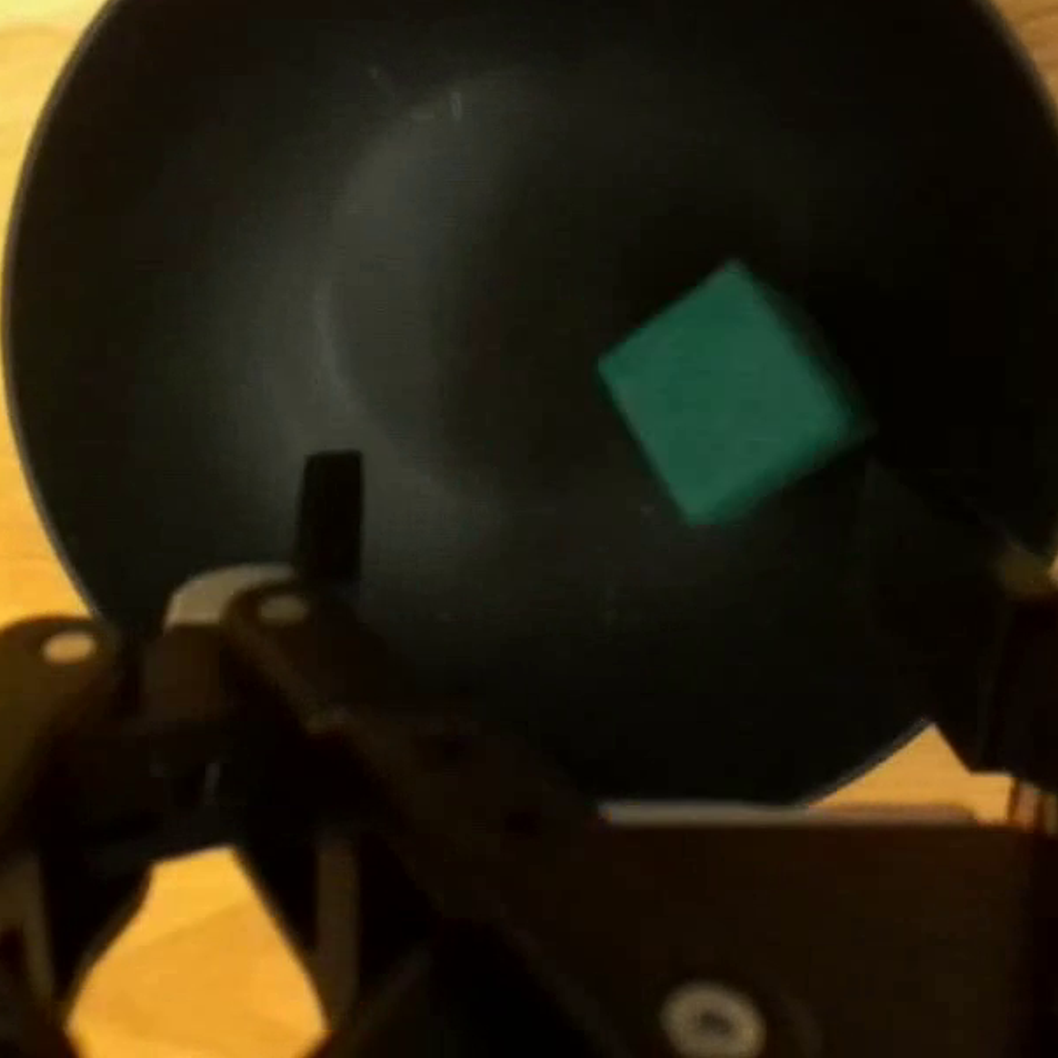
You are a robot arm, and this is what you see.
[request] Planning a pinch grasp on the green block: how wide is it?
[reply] The real-world width of the green block is close to 35 mm.
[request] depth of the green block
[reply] The green block appears at a camera distance of 226 mm.
